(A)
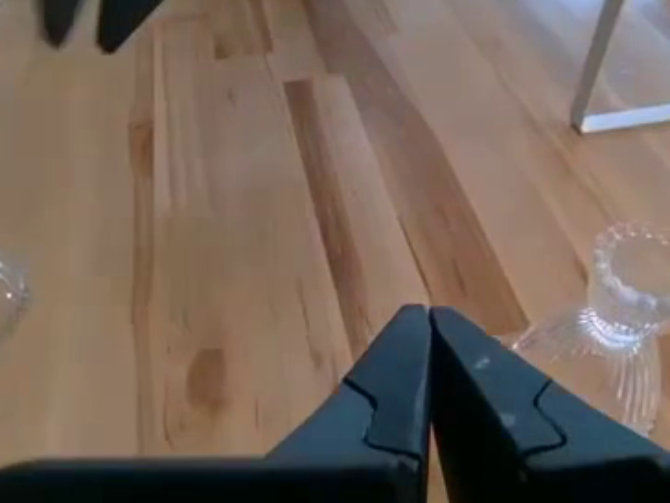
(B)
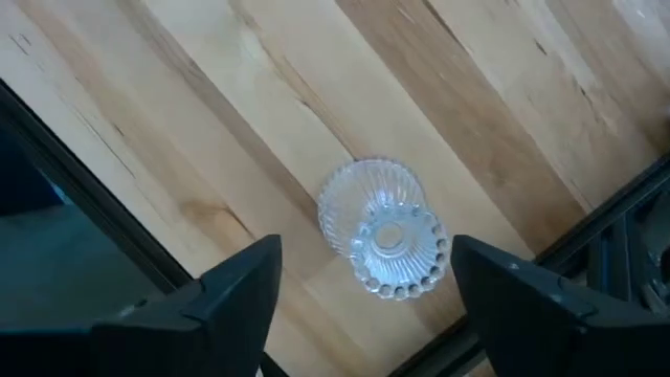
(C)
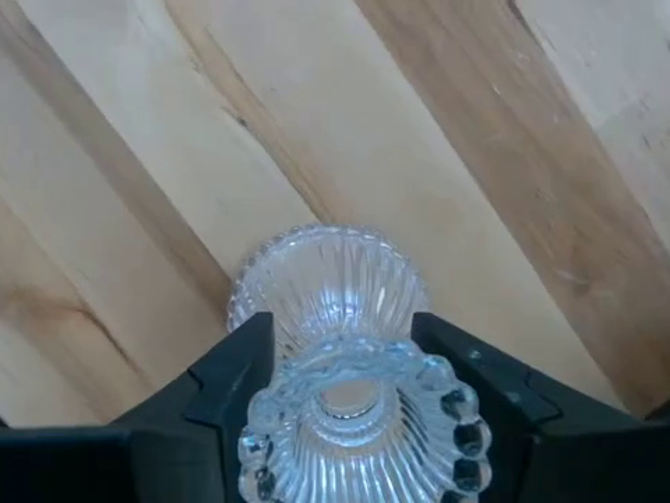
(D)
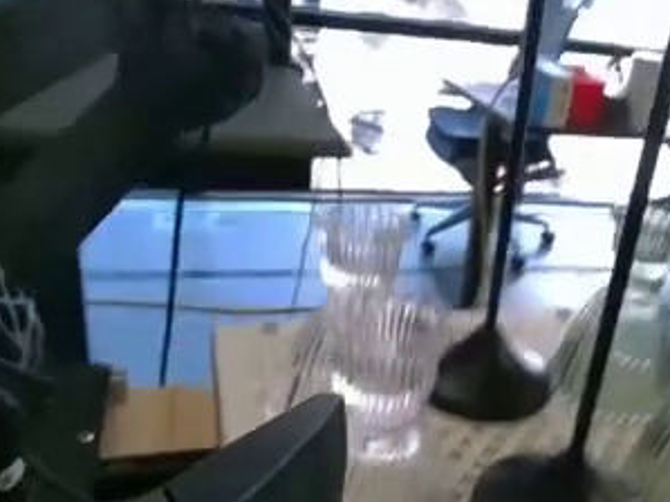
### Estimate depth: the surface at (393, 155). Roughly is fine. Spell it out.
three hundred thirty-six centimetres

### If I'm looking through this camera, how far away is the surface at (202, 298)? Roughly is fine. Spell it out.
two hundred fifty-one centimetres

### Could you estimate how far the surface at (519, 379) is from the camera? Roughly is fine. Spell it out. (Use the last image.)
thirty-two centimetres

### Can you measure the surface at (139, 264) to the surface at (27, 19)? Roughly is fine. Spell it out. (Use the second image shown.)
sixteen centimetres

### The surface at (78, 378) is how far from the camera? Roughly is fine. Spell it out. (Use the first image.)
twenty-seven centimetres

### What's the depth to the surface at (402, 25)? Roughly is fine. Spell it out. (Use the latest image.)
three hundred twenty centimetres

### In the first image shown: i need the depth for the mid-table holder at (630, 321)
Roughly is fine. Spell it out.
twenty centimetres

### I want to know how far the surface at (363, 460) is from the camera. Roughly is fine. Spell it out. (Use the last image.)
twenty-eight centimetres

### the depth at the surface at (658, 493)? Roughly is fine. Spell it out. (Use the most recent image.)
twenty-five centimetres

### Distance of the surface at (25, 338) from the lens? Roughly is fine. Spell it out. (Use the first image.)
twenty-nine centimetres

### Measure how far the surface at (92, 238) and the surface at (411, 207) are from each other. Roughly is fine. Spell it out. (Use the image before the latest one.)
eleven centimetres

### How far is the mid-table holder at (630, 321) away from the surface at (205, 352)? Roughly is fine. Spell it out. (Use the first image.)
eighteen centimetres

